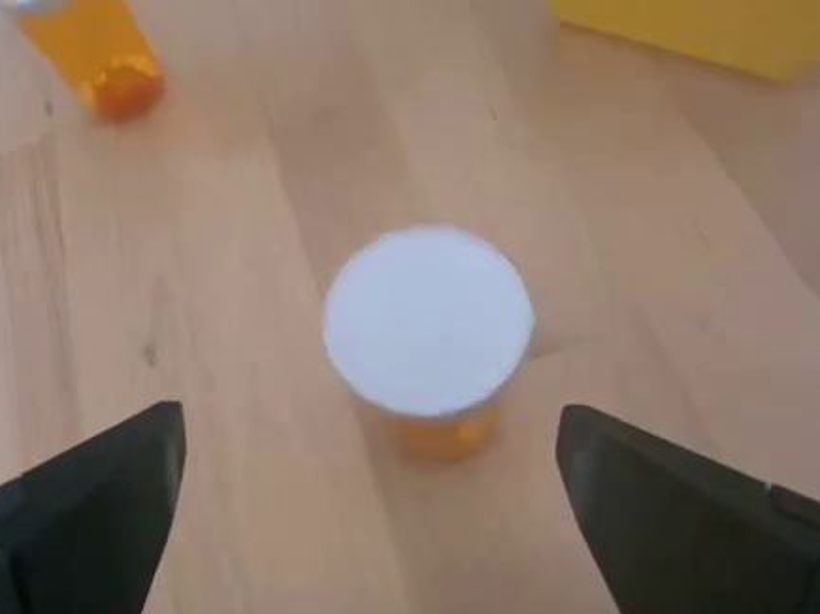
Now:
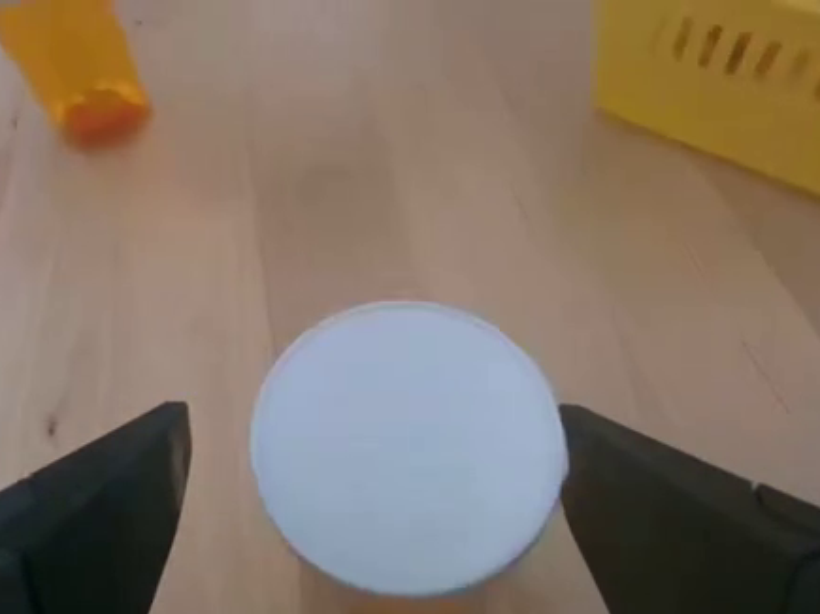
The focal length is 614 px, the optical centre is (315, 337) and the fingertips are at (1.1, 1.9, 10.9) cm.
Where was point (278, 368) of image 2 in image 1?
[329, 300]
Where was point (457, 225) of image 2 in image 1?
[445, 143]
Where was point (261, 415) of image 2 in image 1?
[326, 331]
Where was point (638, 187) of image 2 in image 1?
[595, 87]
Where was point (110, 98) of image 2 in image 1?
[127, 73]
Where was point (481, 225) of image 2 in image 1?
[466, 140]
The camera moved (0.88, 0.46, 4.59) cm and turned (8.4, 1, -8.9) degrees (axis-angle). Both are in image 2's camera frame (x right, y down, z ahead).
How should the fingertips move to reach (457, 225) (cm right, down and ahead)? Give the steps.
Same point in image 1: (445, 143)
Lens distortion: small
Corrected for the turn = (445, 143) rotated by (-8.4, -1, 8.9) degrees = (450, 259)
Parallax in y = 259 - 225 = 34 px
Pixels from centre = 259 - 337 = -78 px
Depth = (focal length × move down - pixels from centre × move ahead) / parallax = (614 × 0.46 - (-78) × 4.59) / 34 = (282.44 - (-358.02)) / 34 = 640.46 / 34 = 18.8 cm
Right of the camera = (x - centre x) × depth / focal length = (457 - 315) × 18.8 / 614 = 4.3 cm
Down from the camera = (y - centre y) × depth / focal length = (225 - 337) × 18.8 / 614 = -3.4 cm
Offset = (right, down, depth) - fingertips = (4.3, -3.4, 18.8) - (1.1, 1.9, 10.9) = (3.2, -5.3, 7.9) cm
Would closing now pinch that exact spot? no
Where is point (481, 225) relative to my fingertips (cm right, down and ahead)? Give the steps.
Same point in image 1: (466, 140)
Lens distortion: small
Corrected for the turn = (466, 140) rotated by (-8.4, -1, 8.9) degrees = (471, 259)
Parallax in y = 259 - 225 = 34 px
Pixels from centre = 259 - 337 = -78 px
Depth = (focal length × move down - pixels from centre × move ahead) / parallax = (614 × 0.46 - (-78) × 4.59) / 34 = (282.44 - (-358.02)) / 34 = 640.46 / 34 = 18.8 cm
Right of the camera = (x - centre x) × depth / focal length = (481 - 315) × 18.8 / 614 = 5.1 cm
Down from the camera = (y - centre y) × depth / focal length = (225 - 337) × 18.8 / 614 = -3.4 cm
Offset = (right, down, depth) - fingertips = (5.1, -3.4, 18.8) - (1.1, 1.9, 10.9) = (4.0, -5.3, 7.9) cm
Would closing now pinch that exact spot? no
